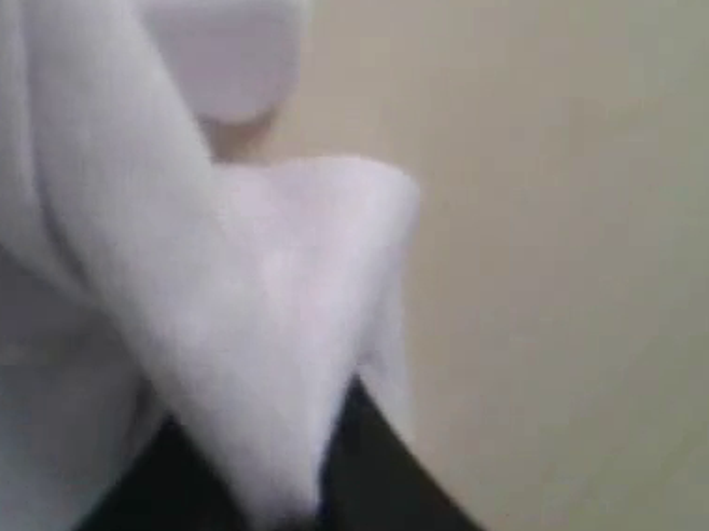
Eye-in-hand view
Between point column 392, row 367 and point column 280, row 386, the one that comes first in depth is point column 280, row 386.
The actual distance between point column 245, row 446 and point column 124, row 414 is close to 2.5 cm.
From the lens, point column 124, row 414 is about 11.1 cm away.
Of point column 245, row 446 and point column 579, row 211, the more remote from the camera is point column 579, row 211.
Comparing point column 527, row 366 with point column 124, row 254, the object at greater depth is point column 527, row 366.
